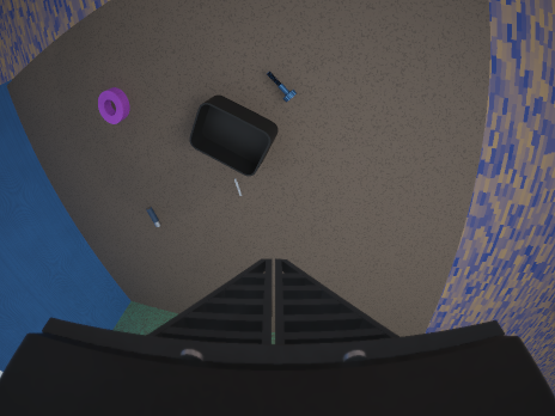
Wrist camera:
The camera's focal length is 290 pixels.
1. Identify the one nearer the gripper fingertips: the bolt at 282,87 or the tray at 232,134.
The bolt
2. Alignment to the point at 191,41, two components please: lateral and vertical. Answer in centimeters.
Left: 11.8 cm, up: 12.1 cm
3. In the wrist camera image, does the gripper need to move up or down to point straight at the point at 414,37?
Up
4. how much distance between gripper fingers and the point at 483,60
Answer in centimeters.
Around 36.9 cm
5. How far forward is the point at 414,37, measured from the fingertips along where the gripper points in centimeters?
Around 25.8 cm
6. If the hand keeps moving straight where it points, how far until the fingertips are level with the point at 191,41 in centimeters?
Around 33.9 cm
7. In this wrist-cam shot, is the point at 414,37 on the left or the right side of the fingers?
Right
